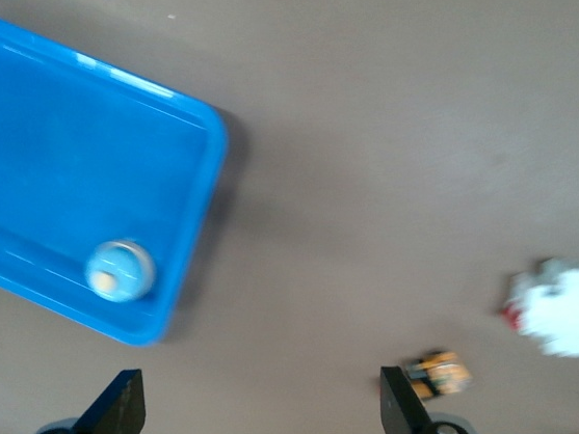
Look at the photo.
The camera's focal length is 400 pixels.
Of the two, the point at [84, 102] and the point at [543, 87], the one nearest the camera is the point at [543, 87].
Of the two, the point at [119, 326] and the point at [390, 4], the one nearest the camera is the point at [390, 4].
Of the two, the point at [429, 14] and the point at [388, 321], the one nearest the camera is the point at [429, 14].
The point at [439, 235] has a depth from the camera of 15 inches.
